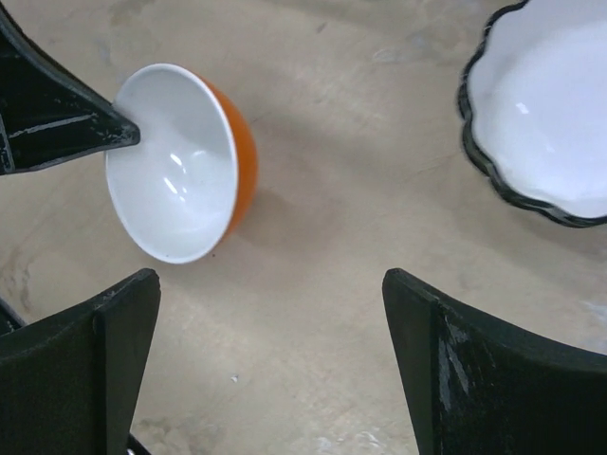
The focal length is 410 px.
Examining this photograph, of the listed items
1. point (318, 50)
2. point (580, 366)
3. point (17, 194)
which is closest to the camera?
point (580, 366)

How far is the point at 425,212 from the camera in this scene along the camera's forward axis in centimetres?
30.0

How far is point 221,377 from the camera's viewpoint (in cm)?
32.0

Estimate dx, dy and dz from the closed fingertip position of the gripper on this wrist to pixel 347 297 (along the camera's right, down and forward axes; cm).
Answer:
(4.4, 3.4, 15.6)

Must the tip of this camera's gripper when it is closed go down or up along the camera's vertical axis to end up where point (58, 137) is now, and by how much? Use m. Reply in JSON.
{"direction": "up", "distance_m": 0.070}

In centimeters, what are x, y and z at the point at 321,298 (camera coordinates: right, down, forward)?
(1.3, 5.3, 31.0)

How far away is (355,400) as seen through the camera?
0.965ft

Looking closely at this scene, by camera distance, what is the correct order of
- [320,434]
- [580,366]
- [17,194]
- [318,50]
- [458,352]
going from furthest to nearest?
1. [17,194]
2. [318,50]
3. [320,434]
4. [458,352]
5. [580,366]

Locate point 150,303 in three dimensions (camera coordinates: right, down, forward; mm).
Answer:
(-52, 26, 135)

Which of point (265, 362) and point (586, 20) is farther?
point (265, 362)

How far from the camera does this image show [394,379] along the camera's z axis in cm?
29.0

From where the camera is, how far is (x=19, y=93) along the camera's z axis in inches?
8.04

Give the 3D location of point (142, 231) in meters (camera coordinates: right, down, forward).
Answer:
(-0.105, 0.003, 0.261)

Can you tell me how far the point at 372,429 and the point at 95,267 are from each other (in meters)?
0.270

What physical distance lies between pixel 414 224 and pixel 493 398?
231 millimetres

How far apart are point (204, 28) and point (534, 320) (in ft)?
1.150

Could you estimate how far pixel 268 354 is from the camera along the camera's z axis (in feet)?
1.028

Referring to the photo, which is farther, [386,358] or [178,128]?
[386,358]

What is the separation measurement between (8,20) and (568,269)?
1.134ft

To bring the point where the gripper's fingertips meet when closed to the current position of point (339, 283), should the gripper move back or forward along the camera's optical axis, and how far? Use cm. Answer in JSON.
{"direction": "forward", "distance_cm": 15.9}

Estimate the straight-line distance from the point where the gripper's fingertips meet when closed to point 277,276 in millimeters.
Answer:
172

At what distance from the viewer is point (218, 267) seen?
33.3 centimetres

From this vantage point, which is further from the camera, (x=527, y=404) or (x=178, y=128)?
(x=178, y=128)

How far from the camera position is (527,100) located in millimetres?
265

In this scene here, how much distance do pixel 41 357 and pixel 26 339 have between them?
0.49 inches

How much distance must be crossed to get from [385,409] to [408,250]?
113mm

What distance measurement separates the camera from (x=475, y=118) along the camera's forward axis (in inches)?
9.49
